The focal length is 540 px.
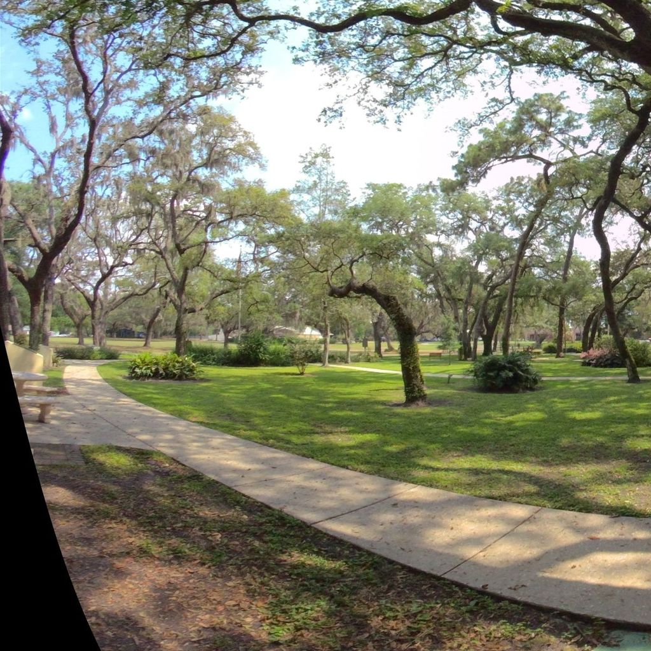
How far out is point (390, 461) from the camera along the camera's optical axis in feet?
21.4

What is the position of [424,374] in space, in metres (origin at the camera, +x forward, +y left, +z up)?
(22.92, -4.17, -2.05)

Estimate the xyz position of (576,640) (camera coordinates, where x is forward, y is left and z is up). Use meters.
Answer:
(2.67, -1.23, -1.55)

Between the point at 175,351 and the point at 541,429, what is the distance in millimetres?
20772

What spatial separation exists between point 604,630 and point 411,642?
38.7 inches

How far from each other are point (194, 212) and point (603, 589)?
945 inches

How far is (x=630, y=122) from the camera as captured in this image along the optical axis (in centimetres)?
1547

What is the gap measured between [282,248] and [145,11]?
44.5 feet

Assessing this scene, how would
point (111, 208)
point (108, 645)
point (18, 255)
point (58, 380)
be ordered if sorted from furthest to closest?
point (111, 208) → point (18, 255) → point (58, 380) → point (108, 645)

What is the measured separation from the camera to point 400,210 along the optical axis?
28.5 m

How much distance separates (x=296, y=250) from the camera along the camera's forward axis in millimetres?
19656

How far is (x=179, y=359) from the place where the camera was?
19375 mm

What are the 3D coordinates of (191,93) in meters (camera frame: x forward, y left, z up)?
(11.66, 2.88, 4.98)

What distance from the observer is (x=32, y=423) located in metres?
8.09

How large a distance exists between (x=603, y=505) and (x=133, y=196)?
22.6 m

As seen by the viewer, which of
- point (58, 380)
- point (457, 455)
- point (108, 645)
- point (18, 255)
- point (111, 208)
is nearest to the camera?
point (108, 645)

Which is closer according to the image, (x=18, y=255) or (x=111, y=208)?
(x=18, y=255)

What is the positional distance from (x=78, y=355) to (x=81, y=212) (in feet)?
55.2

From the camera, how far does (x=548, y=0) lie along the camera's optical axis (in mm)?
8258

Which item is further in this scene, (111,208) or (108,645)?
(111,208)

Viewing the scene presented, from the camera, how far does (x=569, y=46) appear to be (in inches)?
392

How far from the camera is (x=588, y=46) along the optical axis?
344 inches

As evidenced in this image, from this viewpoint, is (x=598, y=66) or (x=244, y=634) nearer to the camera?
(x=244, y=634)
